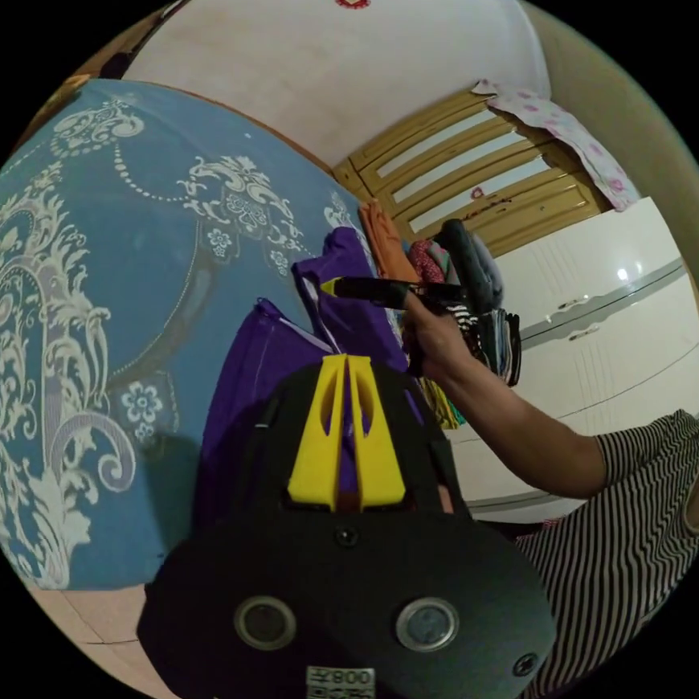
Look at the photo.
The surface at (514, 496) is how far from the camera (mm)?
Around 1182 mm.

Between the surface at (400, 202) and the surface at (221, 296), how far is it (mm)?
Around 1993 mm.

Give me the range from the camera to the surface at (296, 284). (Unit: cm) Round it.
Around 37 cm.

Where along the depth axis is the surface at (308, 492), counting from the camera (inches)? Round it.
Around 2 in.

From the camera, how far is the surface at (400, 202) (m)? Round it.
Around 1.71 m.

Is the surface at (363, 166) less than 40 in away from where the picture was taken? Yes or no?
No.

